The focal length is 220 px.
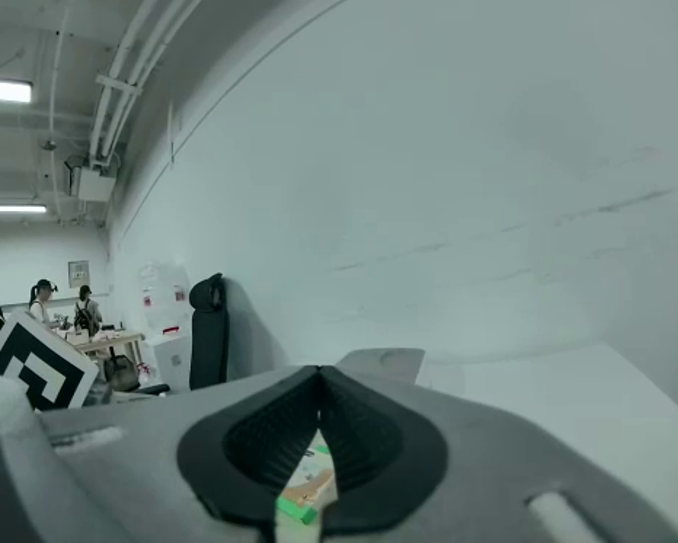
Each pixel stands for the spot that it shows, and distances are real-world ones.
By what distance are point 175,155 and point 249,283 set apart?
4.286ft

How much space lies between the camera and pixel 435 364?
55.1 centimetres

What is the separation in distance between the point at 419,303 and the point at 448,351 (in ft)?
0.496

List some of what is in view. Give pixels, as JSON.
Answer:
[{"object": "bandage box", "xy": [307, 491]}]

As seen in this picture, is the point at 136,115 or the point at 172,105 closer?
the point at 172,105

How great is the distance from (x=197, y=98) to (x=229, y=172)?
89.6 centimetres

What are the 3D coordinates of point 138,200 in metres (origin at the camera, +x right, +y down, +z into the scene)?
(-2.229, -0.771, 1.802)

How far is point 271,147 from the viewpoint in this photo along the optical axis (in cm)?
78.2

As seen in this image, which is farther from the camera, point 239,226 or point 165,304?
point 165,304

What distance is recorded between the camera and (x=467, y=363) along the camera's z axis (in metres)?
0.511

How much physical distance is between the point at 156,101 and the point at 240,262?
2.497 metres

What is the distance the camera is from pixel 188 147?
115.4 centimetres

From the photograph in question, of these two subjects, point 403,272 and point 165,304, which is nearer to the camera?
point 403,272

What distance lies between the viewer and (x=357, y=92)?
1.925 ft

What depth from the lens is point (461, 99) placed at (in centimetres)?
44.9

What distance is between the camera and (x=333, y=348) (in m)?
0.723

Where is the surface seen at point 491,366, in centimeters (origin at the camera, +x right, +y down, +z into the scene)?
(37.0, 23.2, 46.2)

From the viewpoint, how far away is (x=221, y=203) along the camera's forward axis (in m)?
0.968
